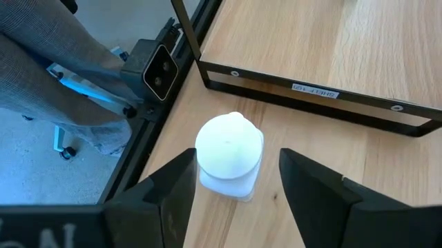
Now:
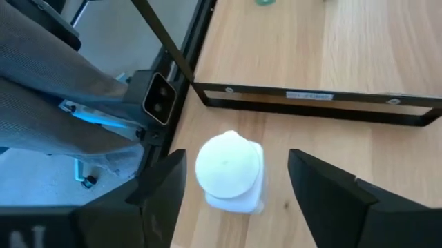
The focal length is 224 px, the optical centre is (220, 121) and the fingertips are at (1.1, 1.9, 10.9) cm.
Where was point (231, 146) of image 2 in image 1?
[235, 127]
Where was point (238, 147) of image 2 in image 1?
[242, 129]
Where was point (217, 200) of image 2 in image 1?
[211, 179]
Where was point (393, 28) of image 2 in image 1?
[406, 37]
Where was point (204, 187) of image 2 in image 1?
[200, 163]
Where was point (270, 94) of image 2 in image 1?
[275, 84]
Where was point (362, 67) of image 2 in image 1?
[372, 70]
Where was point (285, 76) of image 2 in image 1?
[294, 68]
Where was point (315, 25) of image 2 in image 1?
[330, 21]
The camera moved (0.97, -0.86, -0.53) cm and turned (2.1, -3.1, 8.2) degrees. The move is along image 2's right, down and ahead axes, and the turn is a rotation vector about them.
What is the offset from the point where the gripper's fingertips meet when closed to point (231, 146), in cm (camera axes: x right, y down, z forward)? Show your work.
Match in image 1: (235, 127)
Lens distortion: small
Without the rotation = (235, 127) rotated by (-2.1, 3.1, -8.2) degrees = (249, 132)
Parallax in x = 249 - 231 = 18 px
Pixels from centre = 249 - 220 = 29 px
Depth = (focal length * move right - pixels from centre * move ahead) / parallax = (224 * 0.97 - 29 * (-0.53)) / 18 = (217.28 - (-15.37)) / 18 = 232.65 / 18 = 12.9 cm
Right of the camera = (x - centre x) * depth / focal length = (231 - 220) * 12.9 / 224 = 0.6 cm
Down from the camera = (y - centre y) * depth / focal length = (146 - 121) * 12.9 / 224 = 1.4 cm
From the fingertips = (right, down, depth) - fingertips = (0.6, 1.4, 12.9) - (1.1, 1.9, 10.9) = (-0.5, -0.5, 2.0) cm
Between the fingers? no
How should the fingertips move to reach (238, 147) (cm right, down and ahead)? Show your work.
Match in image 1: (242, 129)
Lens distortion: small
Without the rotation = (242, 129) rotated by (-2.1, 3.1, -8.2) degrees = (256, 133)
Parallax in x = 256 - 238 = 18 px
Pixels from centre = 256 - 220 = 36 px
Depth = (focal length * move right - pixels from centre * move ahead) / parallax = (224 * 0.97 - 36 * (-0.53)) / 18 = (217.28 - (-19.08)) / 18 = 236.36 / 18 = 13.1 cm
Right of the camera = (x - centre x) * depth / focal length = (238 - 220) * 13.1 / 224 = 1.1 cm
Down from the camera = (y - centre y) * depth / focal length = (147 - 121) * 13.1 / 224 = 1.5 cm
From the fingertips = (right, down, depth) - fingertips = (1.1, 1.5, 13.1) - (1.1, 1.9, 10.9) = (0.0, -0.4, 2.2) cm
Between the fingers? no
